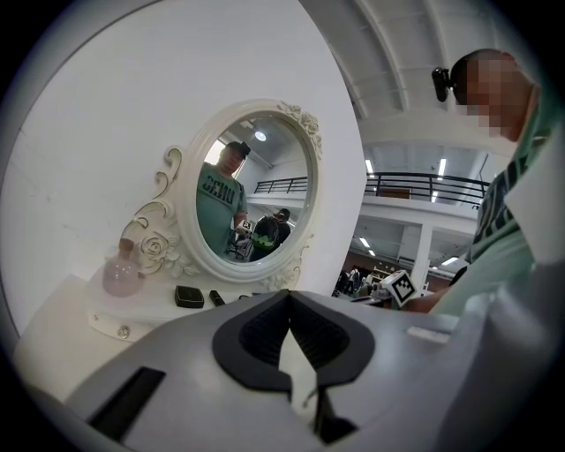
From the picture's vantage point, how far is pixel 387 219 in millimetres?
2585

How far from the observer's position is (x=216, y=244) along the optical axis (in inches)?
14.68

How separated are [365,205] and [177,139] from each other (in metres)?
3.580

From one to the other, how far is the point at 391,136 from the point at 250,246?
5.568m

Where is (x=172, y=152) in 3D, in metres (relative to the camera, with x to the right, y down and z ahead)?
(-0.258, -0.169, 0.232)

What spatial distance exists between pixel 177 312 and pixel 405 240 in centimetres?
521.9

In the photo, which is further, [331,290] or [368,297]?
[331,290]

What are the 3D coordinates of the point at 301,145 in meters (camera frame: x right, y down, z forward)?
(0.081, -0.374, 0.568)

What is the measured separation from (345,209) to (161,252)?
1.031 meters

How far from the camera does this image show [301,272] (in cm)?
65.0

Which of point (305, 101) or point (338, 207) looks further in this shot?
point (338, 207)

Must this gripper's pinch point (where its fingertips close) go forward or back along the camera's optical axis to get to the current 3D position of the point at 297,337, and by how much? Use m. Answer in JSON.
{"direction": "back", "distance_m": 0.020}

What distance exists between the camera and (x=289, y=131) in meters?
0.501

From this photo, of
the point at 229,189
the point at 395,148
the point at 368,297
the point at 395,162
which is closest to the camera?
the point at 368,297

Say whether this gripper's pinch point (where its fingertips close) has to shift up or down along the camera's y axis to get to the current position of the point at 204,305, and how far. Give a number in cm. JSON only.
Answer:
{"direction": "down", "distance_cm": 15.2}

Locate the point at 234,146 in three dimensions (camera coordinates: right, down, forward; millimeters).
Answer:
(-151, -240, 357)

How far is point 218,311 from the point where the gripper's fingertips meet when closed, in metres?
0.063

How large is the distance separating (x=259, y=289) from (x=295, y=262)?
205 mm

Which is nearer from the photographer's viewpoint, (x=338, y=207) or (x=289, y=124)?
(x=289, y=124)

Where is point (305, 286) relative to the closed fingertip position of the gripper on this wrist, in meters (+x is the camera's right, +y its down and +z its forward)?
(0.116, 0.300, 0.608)

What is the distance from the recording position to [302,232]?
59.3 cm

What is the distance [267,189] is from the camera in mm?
493

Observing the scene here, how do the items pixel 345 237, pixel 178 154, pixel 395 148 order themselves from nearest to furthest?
pixel 178 154
pixel 345 237
pixel 395 148

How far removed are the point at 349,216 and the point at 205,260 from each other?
3.392 feet

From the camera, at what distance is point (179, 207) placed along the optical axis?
26.7 cm

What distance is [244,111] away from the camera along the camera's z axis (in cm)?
31.7

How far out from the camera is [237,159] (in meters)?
0.380
